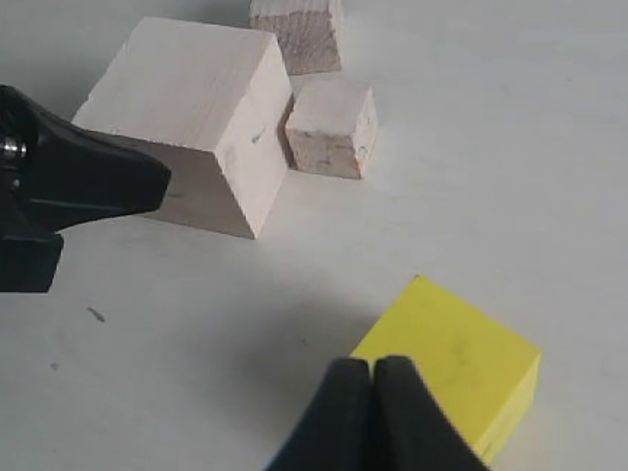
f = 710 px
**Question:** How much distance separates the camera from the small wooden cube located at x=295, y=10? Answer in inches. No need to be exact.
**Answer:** 16 in

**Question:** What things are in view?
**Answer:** Three pale wooden blocks, a yellow block, black gripper fingers, a pale surface

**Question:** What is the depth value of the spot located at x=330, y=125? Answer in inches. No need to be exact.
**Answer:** 15 in

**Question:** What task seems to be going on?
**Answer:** A gripper seems to be picking up or arranging blocks on a flat surface.

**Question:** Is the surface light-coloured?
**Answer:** Yes, it's pale.

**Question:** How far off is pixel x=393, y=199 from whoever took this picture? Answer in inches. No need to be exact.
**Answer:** 16 in

